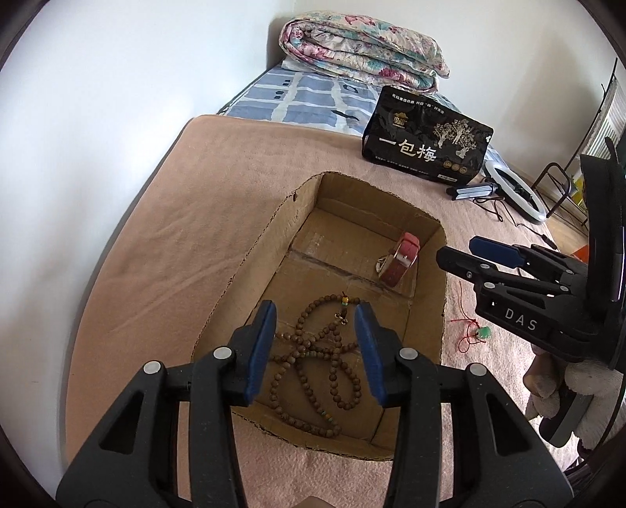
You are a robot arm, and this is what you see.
**I want to know how far the red-strap watch is from the camera.**
232 millimeters

**Give a pixel on the green pendant, and its distance along the optical axis in mm.**
column 483, row 333, 244 millimeters

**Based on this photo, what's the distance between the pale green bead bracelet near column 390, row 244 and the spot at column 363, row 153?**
Not visible

**Check whether the camera can see an open cardboard box.**
Yes

